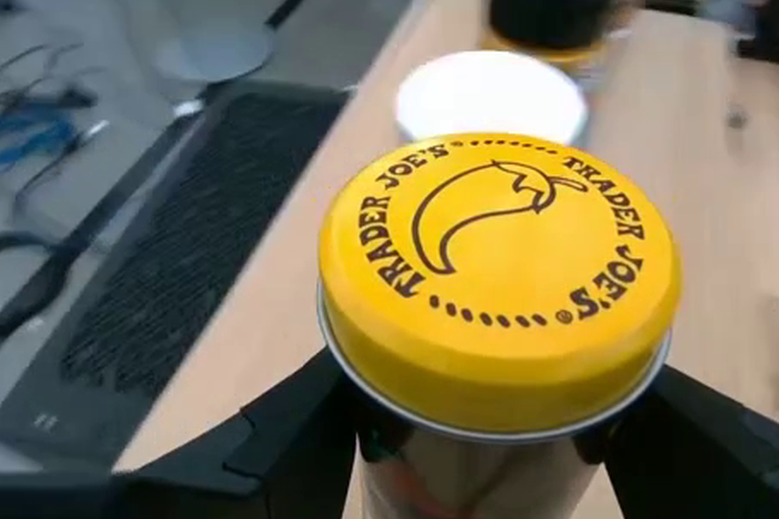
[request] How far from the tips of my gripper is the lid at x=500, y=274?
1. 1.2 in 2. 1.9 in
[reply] 2
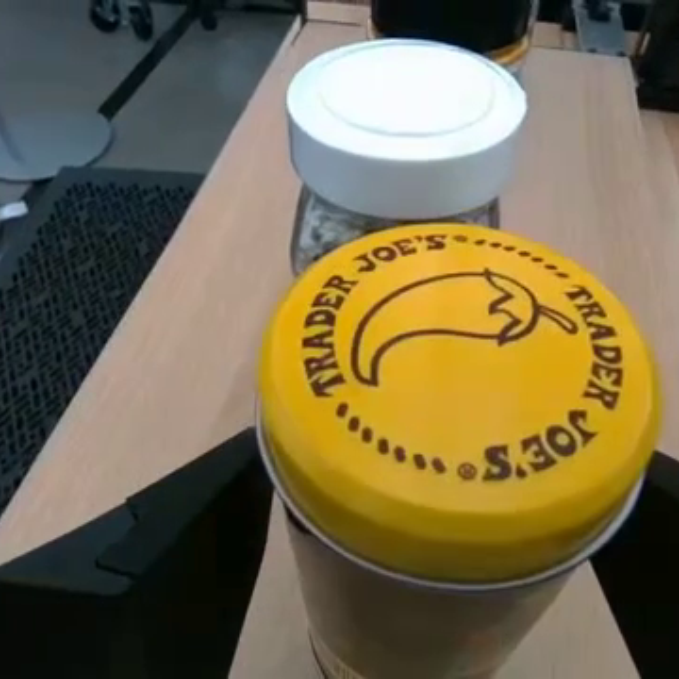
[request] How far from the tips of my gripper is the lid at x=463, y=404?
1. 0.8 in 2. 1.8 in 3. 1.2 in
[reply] 2
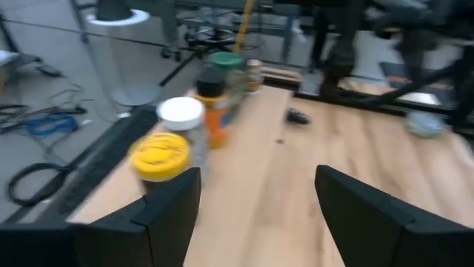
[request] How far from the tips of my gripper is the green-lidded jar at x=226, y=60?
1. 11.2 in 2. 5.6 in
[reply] 1
